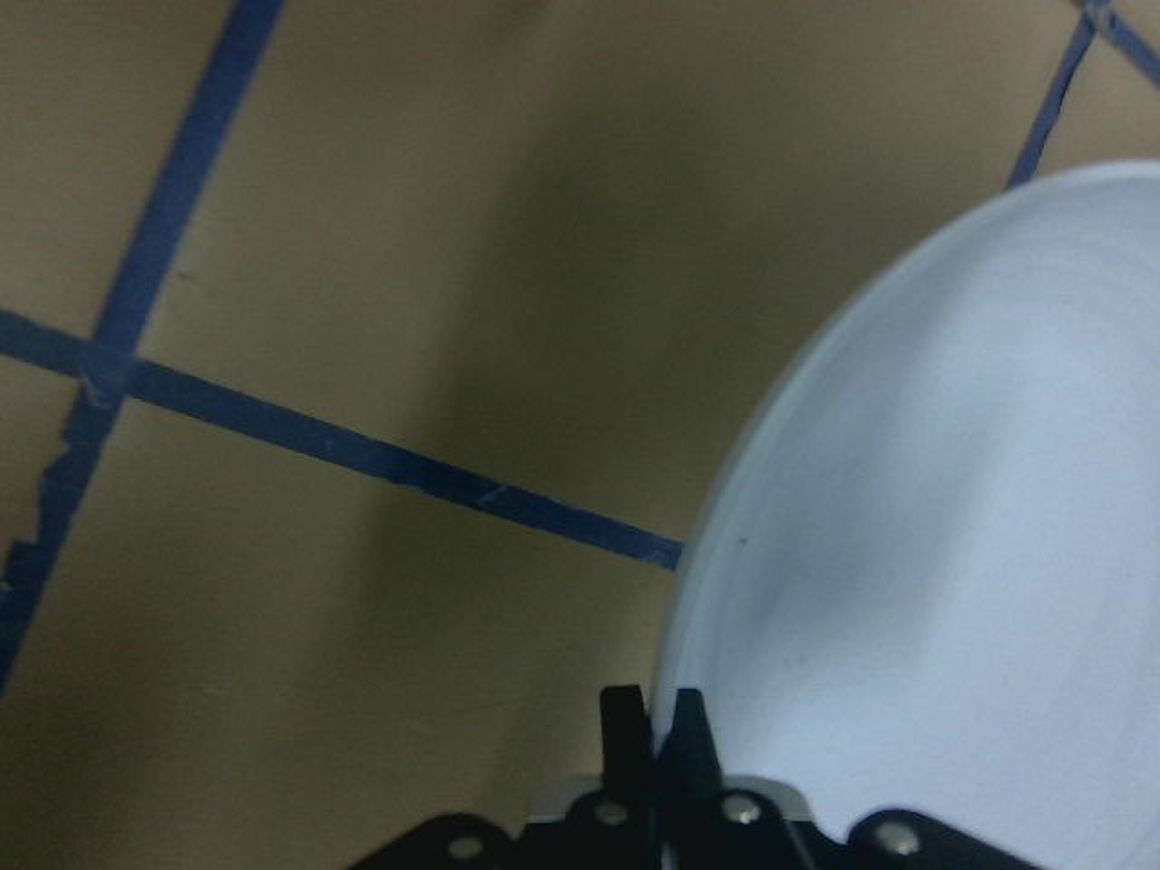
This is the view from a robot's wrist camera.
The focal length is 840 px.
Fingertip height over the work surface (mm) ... 86
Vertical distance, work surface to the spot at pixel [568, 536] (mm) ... 0
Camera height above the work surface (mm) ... 213
